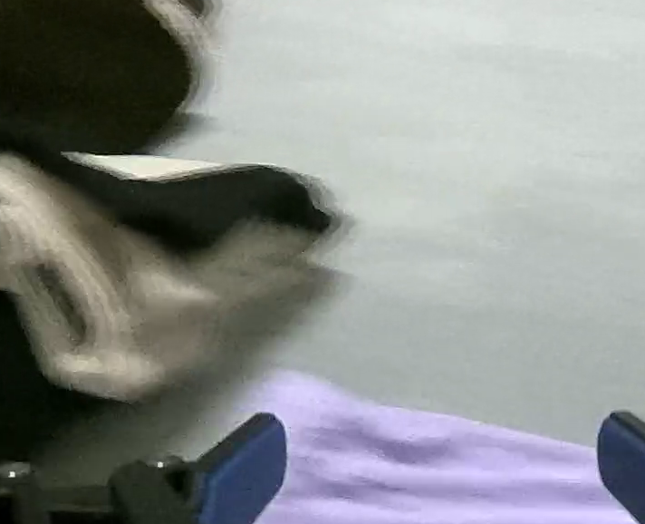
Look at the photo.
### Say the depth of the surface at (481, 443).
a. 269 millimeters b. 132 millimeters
a

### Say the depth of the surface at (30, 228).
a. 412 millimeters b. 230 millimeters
b

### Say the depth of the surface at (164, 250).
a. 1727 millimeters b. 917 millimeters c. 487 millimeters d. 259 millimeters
d

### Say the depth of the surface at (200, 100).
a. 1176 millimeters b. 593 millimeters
b

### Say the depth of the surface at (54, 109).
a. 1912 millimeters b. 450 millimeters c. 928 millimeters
b

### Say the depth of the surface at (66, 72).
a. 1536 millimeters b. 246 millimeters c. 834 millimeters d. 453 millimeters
d

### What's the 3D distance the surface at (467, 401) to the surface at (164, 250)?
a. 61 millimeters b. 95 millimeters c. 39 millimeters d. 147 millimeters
d

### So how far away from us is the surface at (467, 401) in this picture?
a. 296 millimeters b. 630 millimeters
a

